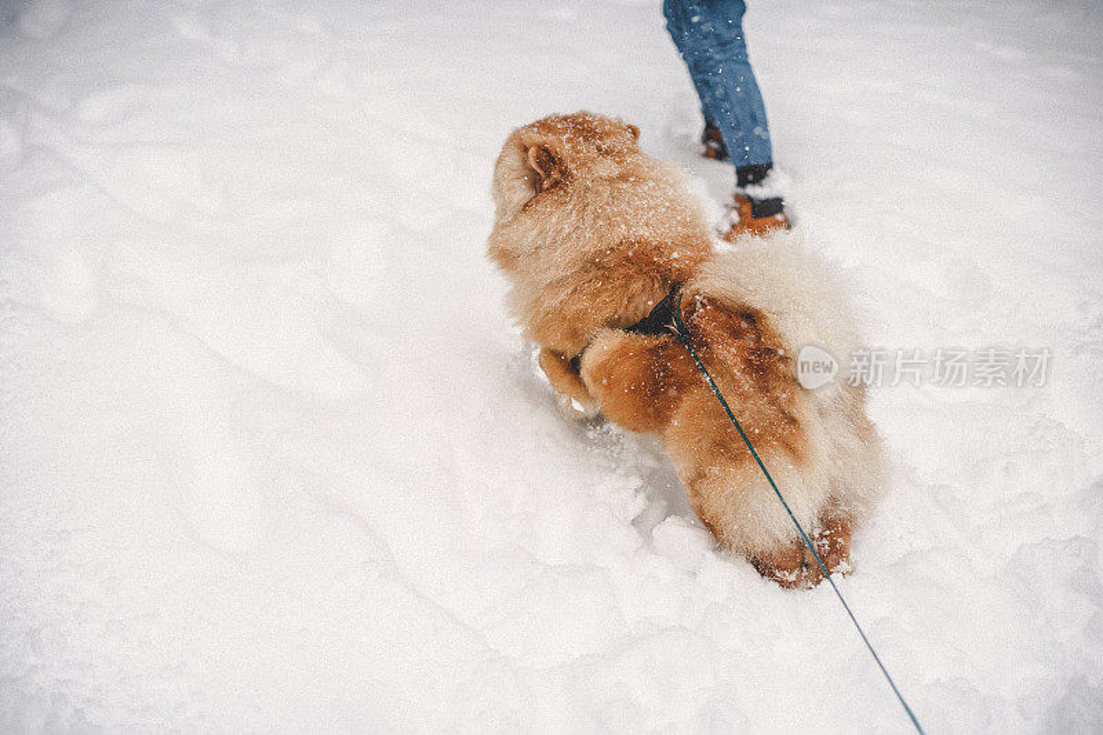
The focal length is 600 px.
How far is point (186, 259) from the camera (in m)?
1.11
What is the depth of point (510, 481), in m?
0.96
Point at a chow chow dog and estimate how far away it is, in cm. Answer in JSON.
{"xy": [736, 319], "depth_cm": 81.7}
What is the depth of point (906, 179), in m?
1.52
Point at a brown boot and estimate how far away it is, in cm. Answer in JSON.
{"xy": [756, 217], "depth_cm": 138.7}
